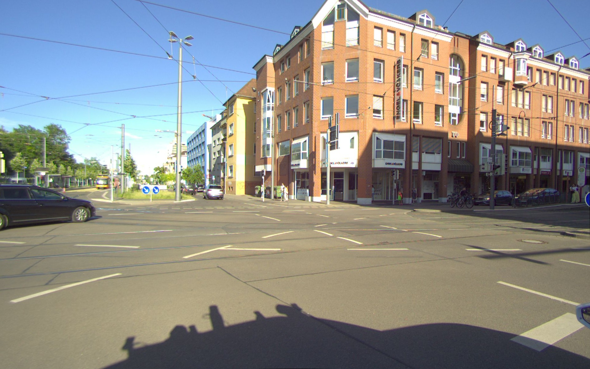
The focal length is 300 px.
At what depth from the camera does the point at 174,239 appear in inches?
315

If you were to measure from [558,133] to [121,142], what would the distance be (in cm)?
5640

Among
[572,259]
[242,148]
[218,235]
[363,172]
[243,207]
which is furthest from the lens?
[242,148]

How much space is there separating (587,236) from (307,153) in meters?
22.9

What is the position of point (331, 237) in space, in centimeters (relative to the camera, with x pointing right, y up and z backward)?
(95, -136, -841)

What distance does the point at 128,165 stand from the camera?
44.2 meters

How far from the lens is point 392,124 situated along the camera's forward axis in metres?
29.3

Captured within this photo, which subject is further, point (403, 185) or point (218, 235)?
point (403, 185)

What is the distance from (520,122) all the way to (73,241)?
148 feet

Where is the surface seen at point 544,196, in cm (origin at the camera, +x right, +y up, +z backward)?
(1961, -72, -2400)

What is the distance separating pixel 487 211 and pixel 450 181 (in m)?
21.7

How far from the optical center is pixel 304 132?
31.2 metres

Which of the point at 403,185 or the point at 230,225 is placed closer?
the point at 230,225

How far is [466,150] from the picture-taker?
34626mm

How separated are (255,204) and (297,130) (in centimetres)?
1333

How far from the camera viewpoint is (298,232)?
30.6 ft

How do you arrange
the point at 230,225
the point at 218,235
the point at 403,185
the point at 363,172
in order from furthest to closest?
the point at 403,185
the point at 363,172
the point at 230,225
the point at 218,235

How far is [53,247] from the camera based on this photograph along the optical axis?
699 cm

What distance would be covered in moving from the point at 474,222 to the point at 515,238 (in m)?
3.68

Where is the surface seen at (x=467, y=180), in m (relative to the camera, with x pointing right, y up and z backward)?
(22.51, 0.85, -39.91)

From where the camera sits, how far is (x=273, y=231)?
933 centimetres

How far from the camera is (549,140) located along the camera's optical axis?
3958cm

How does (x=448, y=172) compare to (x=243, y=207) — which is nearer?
(x=243, y=207)
